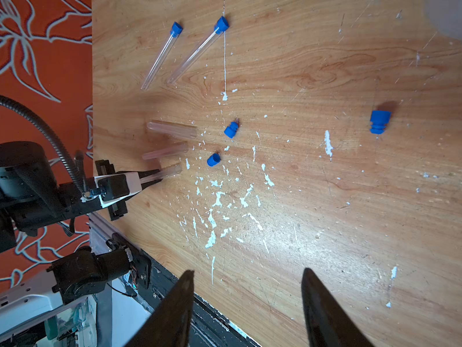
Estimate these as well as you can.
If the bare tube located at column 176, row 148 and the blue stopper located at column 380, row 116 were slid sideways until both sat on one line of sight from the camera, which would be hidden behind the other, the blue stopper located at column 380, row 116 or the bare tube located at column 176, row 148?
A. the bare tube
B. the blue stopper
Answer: A
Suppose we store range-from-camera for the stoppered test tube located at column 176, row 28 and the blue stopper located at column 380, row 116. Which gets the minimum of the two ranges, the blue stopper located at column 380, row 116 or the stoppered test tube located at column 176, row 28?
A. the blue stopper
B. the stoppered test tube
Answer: A
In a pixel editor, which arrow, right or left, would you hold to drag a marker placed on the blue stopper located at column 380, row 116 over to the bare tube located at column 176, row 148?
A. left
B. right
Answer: A
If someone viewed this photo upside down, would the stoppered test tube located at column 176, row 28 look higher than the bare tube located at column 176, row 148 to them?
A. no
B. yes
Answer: A
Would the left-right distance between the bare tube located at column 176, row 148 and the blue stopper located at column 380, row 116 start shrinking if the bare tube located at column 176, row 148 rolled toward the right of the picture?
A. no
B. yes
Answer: B
